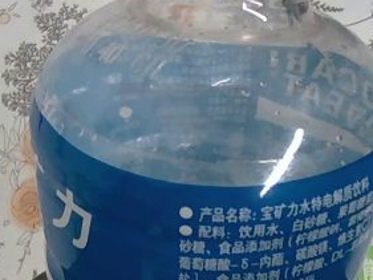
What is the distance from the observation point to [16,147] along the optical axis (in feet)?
1.120

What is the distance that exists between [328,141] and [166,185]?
0.91 inches

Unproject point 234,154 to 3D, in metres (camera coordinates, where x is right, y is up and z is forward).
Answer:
(0.006, -0.002, 0.068)

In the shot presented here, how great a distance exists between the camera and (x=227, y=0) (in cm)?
7.4

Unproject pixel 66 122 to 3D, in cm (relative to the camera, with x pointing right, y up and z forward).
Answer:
(-1.7, 0.2, 7.6)

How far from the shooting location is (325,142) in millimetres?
71

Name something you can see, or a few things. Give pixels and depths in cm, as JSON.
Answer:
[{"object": "blue-labelled bottle", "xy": [216, 220], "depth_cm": 6.6}]

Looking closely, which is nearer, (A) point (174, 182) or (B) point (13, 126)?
(A) point (174, 182)

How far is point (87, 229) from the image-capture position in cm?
7.4

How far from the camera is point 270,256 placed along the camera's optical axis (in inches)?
2.67

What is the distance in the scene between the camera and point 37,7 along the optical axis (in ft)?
1.172

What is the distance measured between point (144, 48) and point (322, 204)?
0.034 meters

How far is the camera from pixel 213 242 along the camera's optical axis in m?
0.066

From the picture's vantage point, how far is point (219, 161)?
6.7 cm

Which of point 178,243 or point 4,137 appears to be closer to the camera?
point 178,243

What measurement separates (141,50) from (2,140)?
0.947ft

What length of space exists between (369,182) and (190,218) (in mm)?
28
